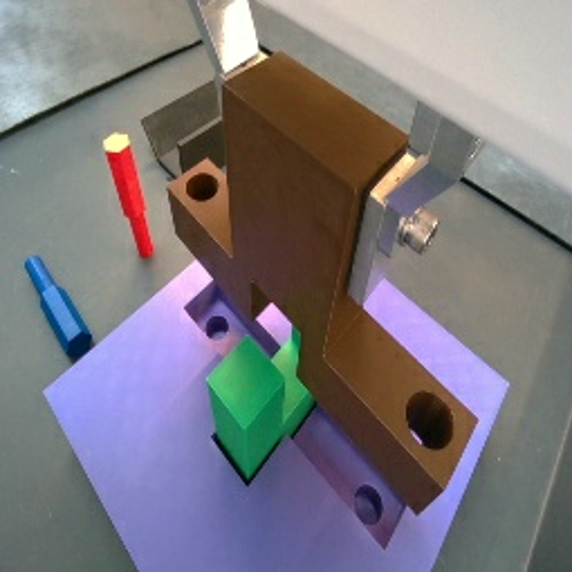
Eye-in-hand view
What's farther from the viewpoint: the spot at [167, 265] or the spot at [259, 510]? spot at [167, 265]
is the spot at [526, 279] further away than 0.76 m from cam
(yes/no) No
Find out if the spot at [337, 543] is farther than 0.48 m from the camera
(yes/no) No
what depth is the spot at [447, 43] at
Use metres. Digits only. 0.061
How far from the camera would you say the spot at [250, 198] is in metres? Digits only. 0.151
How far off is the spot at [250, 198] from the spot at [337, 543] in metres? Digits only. 0.151
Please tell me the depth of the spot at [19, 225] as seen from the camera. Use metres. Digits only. 0.378
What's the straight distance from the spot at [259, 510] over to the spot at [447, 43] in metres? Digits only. 0.196
